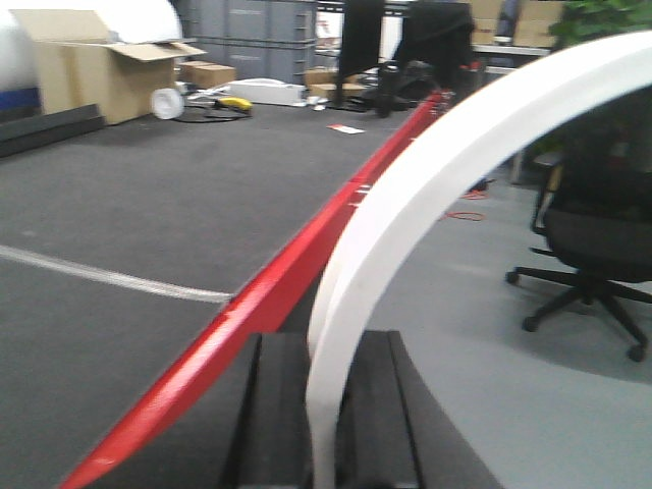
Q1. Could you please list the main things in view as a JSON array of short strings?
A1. ["curved white strip", "dark flat surface with a red edge", "cardboard boxes", "black office chair", "white roll", "cables", "green plant"]

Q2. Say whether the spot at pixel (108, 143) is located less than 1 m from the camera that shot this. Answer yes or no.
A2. no

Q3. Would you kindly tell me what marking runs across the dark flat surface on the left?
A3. A pale, thin line

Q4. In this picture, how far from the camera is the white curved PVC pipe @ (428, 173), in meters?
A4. approx. 0.09 m

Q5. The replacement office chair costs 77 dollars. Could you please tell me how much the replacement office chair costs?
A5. 77 dollars

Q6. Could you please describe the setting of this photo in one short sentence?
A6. It appears to be an indoor workspace or office with a grey floor.

